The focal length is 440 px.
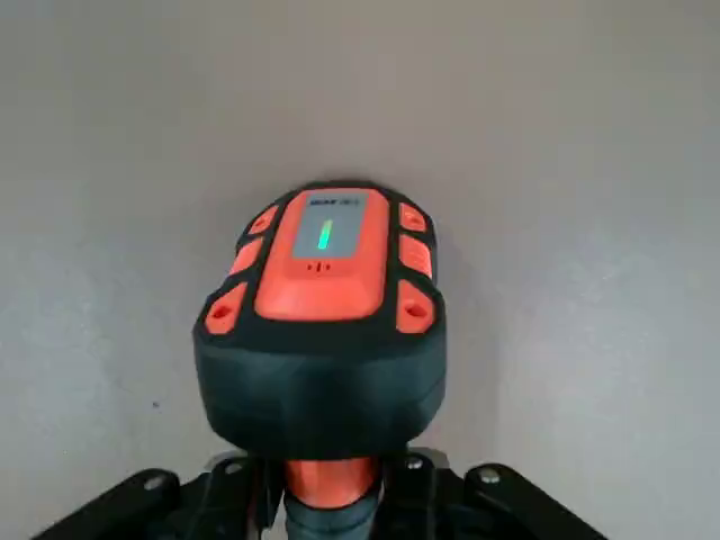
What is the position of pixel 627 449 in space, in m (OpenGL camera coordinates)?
(0.123, -0.082, -0.200)

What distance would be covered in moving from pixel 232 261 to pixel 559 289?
0.458 feet

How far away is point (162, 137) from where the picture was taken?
0.576ft

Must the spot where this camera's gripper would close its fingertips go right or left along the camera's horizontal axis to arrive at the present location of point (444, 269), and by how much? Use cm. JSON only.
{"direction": "right", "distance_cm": 4.4}

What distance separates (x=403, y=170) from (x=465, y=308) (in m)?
0.064

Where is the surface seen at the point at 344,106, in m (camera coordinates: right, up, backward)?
(-0.007, 0.065, -0.170)

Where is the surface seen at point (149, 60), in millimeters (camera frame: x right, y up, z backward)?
(-83, 83, -169)

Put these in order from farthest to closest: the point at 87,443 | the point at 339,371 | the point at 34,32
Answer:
the point at 87,443, the point at 34,32, the point at 339,371

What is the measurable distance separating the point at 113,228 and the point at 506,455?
0.204 metres

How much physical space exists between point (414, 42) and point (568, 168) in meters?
0.078

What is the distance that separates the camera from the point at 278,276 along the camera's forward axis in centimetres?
12.0

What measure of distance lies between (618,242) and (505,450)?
106mm

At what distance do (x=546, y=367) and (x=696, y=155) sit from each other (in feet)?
0.339

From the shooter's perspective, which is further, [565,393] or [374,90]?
[565,393]

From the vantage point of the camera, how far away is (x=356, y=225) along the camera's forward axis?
14.0 centimetres

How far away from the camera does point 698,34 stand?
0.160 meters

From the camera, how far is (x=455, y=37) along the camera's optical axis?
6.41 inches

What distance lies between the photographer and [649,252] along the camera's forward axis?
178mm

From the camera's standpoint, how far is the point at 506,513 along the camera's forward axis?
9.1 cm

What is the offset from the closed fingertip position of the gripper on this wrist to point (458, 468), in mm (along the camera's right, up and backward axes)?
(54, -39, -50)

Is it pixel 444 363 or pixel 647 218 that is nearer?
pixel 444 363

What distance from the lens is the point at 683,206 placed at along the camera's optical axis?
0.174 meters

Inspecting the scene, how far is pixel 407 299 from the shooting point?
0.116m

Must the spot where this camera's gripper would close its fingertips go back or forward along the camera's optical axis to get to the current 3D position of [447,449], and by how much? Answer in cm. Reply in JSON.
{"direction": "forward", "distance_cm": 4.8}

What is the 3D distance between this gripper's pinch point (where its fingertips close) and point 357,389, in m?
0.060

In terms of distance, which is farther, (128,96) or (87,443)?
(87,443)

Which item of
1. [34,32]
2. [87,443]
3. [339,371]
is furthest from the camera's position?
[87,443]
